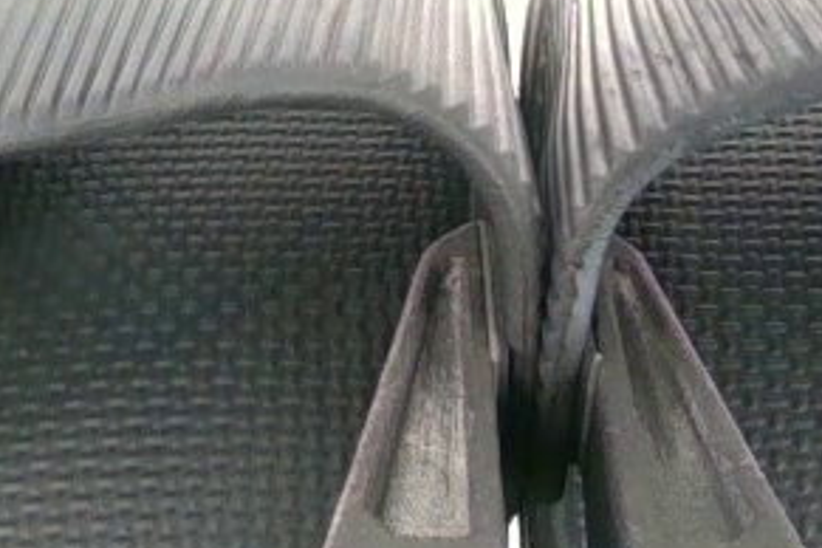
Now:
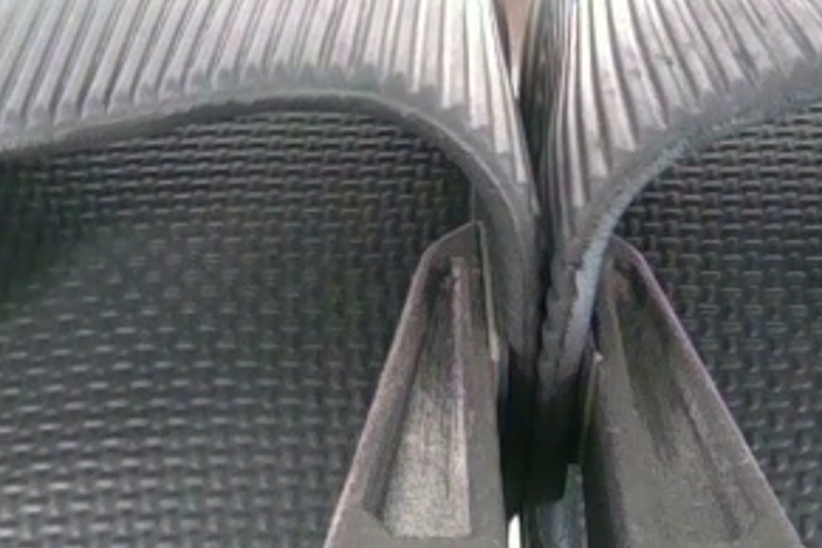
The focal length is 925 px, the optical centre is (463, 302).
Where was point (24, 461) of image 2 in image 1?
moved
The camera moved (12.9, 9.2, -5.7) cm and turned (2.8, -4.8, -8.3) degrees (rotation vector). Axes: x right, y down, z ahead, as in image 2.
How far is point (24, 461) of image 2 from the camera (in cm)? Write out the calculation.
In image 1: it moved, so can't triangulate
Depth ≈ 11.8 cm
